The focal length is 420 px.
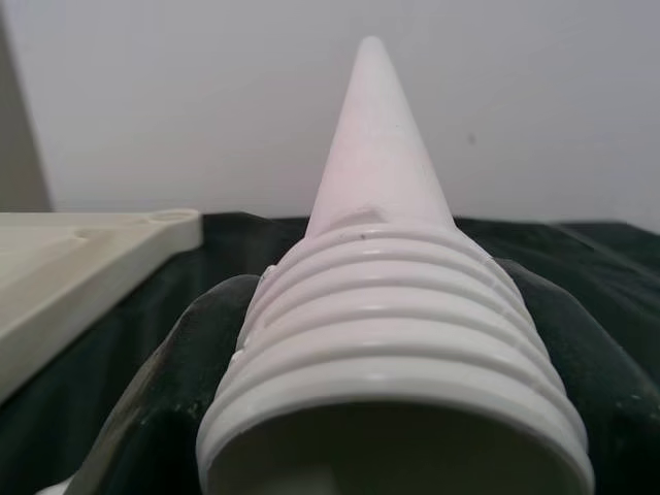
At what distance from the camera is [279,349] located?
63mm

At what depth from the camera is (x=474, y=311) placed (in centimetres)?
6.5

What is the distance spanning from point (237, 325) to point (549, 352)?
0.052 meters

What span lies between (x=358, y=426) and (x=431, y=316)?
0.082 feet

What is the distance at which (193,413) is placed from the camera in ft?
0.211

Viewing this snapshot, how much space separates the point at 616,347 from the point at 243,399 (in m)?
0.059

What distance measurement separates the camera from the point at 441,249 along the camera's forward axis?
6.8cm

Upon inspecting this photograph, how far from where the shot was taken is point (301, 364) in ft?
0.197

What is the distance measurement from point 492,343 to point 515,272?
0.075 feet

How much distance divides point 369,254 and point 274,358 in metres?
0.022

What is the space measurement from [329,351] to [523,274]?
0.142 ft

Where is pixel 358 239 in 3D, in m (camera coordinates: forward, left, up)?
(0.067, -0.005, 0.000)

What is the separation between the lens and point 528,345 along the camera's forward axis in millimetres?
64

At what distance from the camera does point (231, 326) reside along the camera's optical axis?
0.070m

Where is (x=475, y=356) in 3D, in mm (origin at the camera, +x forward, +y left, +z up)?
(59, -21, -16)

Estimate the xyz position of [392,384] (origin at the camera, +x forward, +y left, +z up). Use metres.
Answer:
(0.055, -0.008, -0.019)

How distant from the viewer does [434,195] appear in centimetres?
9.5

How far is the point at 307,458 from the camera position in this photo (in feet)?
0.240
